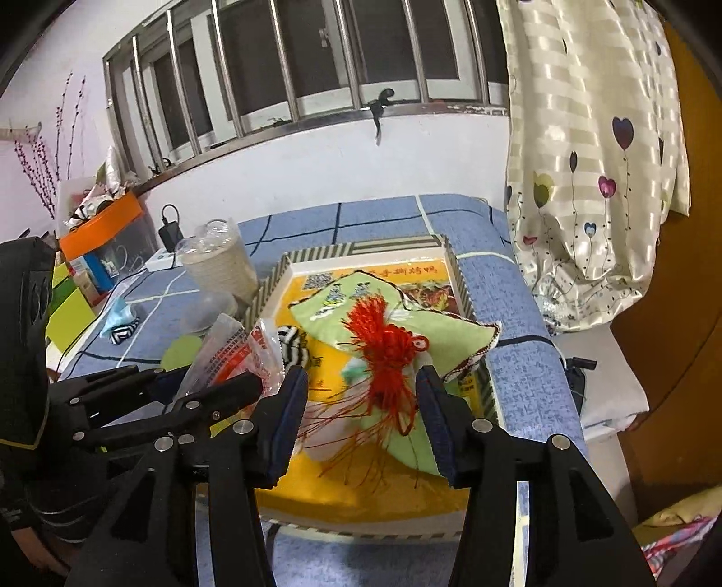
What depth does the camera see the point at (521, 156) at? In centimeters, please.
47.0 cm.
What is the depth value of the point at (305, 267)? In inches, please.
15.5 in.
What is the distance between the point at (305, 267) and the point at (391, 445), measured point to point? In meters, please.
0.293 m.
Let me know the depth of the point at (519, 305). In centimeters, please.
26.5 cm.
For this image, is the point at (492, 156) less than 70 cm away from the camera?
Yep.
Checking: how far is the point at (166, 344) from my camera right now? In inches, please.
12.7 in.
